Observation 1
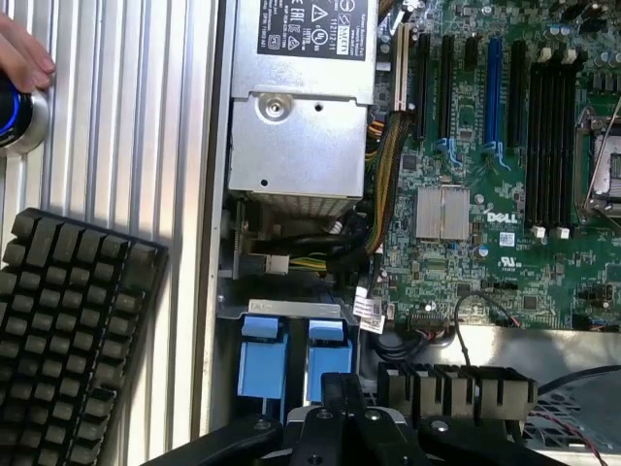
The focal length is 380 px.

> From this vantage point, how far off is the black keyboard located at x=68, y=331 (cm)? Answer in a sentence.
Looking through the camera, the black keyboard located at x=68, y=331 is about 30.5 centimetres away.
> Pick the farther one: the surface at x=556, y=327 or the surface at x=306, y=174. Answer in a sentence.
Seen from the camera, of the surface at x=556, y=327 and the surface at x=306, y=174 the further one is the surface at x=556, y=327.
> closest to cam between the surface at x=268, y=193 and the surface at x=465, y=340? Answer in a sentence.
In the comparison between the surface at x=268, y=193 and the surface at x=465, y=340, the closer to the camera is the surface at x=268, y=193.
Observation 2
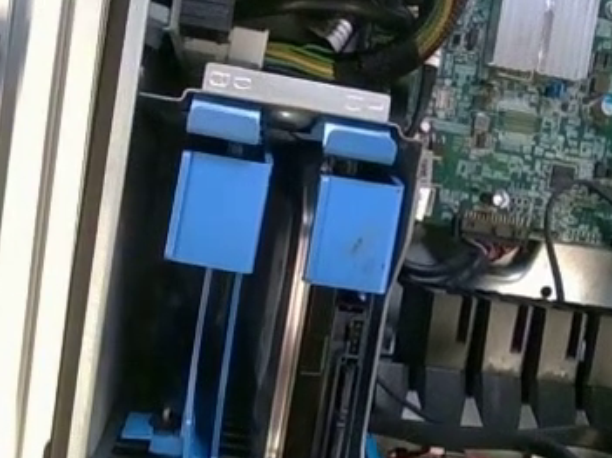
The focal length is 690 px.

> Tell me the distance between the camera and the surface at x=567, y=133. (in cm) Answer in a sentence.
The estimated depth of the surface at x=567, y=133 from the camera is 31.0 centimetres.
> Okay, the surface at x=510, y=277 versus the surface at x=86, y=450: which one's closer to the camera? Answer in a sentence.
The surface at x=510, y=277 and the surface at x=86, y=450 differ in depth, and the closer of them is the surface at x=86, y=450.
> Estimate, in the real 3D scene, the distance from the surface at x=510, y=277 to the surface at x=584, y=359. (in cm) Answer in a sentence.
In the real scene, the surface at x=510, y=277 and the surface at x=584, y=359 are separated by 8.4 centimetres, point to point.
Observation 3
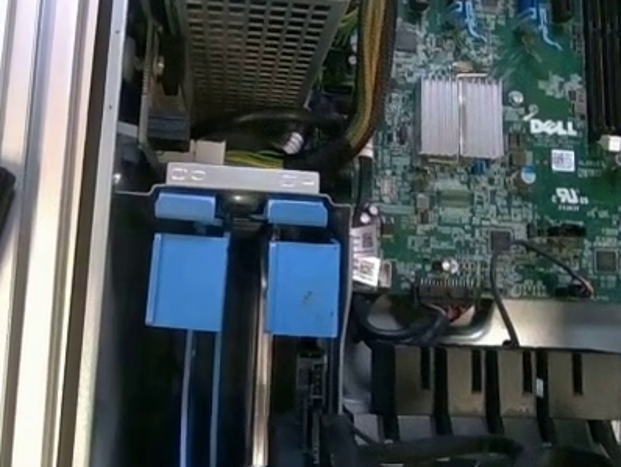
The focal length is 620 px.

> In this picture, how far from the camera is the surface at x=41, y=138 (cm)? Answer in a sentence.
Seen from the camera, the surface at x=41, y=138 lies at a depth of 32.2 centimetres.
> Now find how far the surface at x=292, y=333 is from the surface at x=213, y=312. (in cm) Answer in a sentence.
distance from the surface at x=213, y=312 to the surface at x=292, y=333 is roughly 2.3 centimetres
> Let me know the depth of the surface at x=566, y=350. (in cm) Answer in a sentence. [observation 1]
The camera is separated from the surface at x=566, y=350 by 33.4 centimetres.
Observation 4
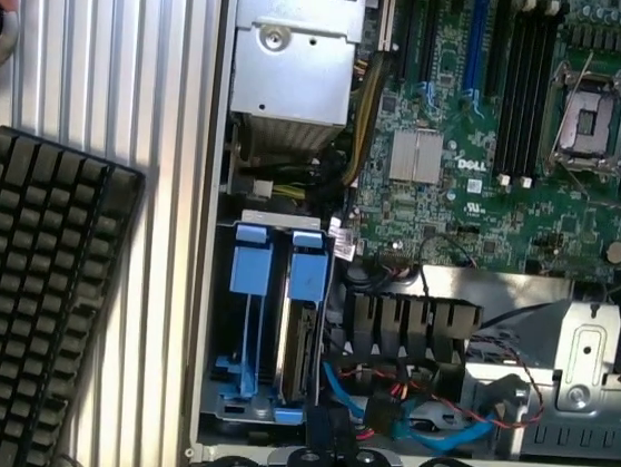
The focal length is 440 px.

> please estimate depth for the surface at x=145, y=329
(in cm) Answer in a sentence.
The surface at x=145, y=329 appears at a camera distance of 40.1 centimetres.
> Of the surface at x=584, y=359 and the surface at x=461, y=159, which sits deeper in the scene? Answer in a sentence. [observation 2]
Of the surface at x=584, y=359 and the surface at x=461, y=159, the one with the larger depth is the surface at x=461, y=159.
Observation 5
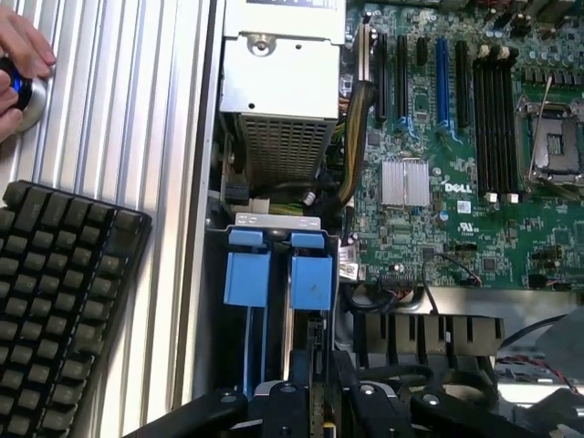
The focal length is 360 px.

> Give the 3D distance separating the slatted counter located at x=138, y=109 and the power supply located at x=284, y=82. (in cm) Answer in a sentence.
A string stretched from the slatted counter located at x=138, y=109 to the power supply located at x=284, y=82 would measure 23.1 centimetres.
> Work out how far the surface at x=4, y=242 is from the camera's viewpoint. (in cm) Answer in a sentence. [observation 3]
The distance between the camera and the surface at x=4, y=242 comes out to 31.3 centimetres.
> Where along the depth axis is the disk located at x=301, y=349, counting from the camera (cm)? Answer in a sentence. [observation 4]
The disk located at x=301, y=349 is at a depth of 25.6 centimetres.
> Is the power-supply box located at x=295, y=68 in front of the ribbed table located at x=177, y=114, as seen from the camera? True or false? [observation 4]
true
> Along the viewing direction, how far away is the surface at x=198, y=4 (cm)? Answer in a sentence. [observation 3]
The distance from the camera to the surface at x=198, y=4 is 17.9 centimetres.
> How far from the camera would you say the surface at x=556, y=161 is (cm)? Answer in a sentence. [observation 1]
Looking through the camera, the surface at x=556, y=161 is about 32.0 centimetres away.
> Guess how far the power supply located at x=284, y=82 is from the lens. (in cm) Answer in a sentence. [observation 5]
The distance between the lens and the power supply located at x=284, y=82 is 18.8 centimetres.
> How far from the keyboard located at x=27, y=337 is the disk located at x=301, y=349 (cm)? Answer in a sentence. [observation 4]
The segment joining the disk located at x=301, y=349 and the keyboard located at x=27, y=337 has a length of 25.7 centimetres.
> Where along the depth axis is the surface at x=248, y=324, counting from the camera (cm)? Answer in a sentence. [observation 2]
Along the camera's viewing axis, the surface at x=248, y=324 is 19.5 centimetres out.
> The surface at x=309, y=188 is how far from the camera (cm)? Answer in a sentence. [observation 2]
The distance between the camera and the surface at x=309, y=188 comes out to 17.2 centimetres.
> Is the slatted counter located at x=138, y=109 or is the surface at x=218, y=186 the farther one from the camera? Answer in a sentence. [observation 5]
Of the pair the slatted counter located at x=138, y=109 and the surface at x=218, y=186, the one farther out is the slatted counter located at x=138, y=109.
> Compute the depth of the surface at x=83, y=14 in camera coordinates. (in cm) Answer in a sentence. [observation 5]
Seen from the camera, the surface at x=83, y=14 lies at a depth of 37.1 centimetres.
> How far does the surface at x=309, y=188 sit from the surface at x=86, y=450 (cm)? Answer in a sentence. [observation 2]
In the real scene, the surface at x=86, y=450 and the surface at x=309, y=188 are separated by 8.0 centimetres, point to point.
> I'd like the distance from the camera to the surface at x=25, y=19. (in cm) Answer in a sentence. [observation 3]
The distance from the camera to the surface at x=25, y=19 is 32.7 centimetres.
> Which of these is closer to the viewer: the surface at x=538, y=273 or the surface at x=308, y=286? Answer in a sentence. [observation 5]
Between the surface at x=538, y=273 and the surface at x=308, y=286, the one closer to the camera is the surface at x=308, y=286.
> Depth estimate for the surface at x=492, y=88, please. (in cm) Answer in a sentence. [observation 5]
The photo places the surface at x=492, y=88 at a depth of 35.3 centimetres.
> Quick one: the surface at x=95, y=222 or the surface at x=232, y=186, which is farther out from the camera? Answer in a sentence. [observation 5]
Given the surface at x=232, y=186 and the surface at x=95, y=222, the farther one from the lens is the surface at x=95, y=222.
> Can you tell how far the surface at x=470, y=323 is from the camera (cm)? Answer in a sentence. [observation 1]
The surface at x=470, y=323 sits 31.9 centimetres from the camera.
